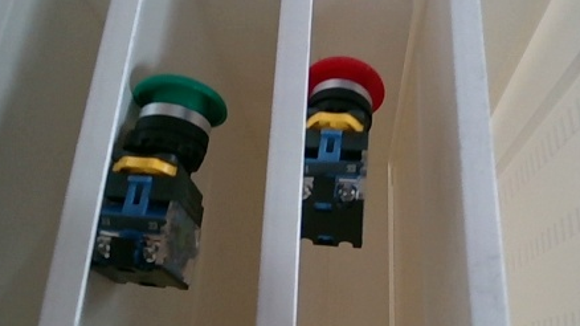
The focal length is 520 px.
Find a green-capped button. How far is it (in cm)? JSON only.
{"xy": [166, 183], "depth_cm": 18.1}
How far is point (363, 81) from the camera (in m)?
0.22
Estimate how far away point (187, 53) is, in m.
0.26
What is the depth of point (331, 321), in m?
0.43
